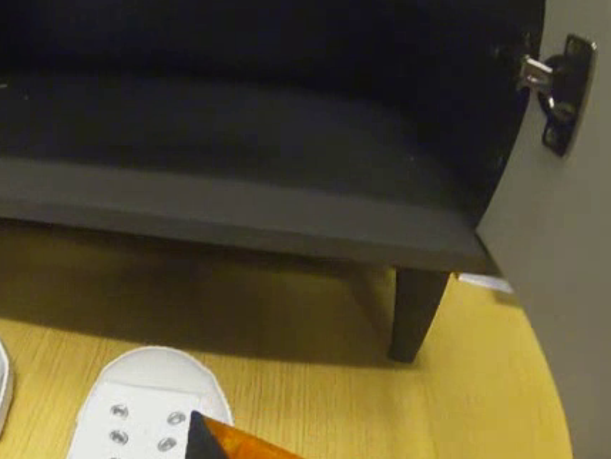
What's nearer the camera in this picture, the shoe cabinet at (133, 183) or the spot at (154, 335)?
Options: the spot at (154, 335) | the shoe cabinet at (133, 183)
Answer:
the shoe cabinet at (133, 183)
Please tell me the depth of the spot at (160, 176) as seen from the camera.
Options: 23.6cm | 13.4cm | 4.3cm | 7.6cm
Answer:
23.6cm
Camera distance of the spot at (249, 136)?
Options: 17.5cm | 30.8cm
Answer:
30.8cm
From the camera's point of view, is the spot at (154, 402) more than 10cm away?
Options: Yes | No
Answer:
Yes
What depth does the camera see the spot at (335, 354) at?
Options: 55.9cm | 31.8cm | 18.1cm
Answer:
31.8cm
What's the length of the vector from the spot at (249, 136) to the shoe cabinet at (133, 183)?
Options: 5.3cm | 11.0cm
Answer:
11.0cm
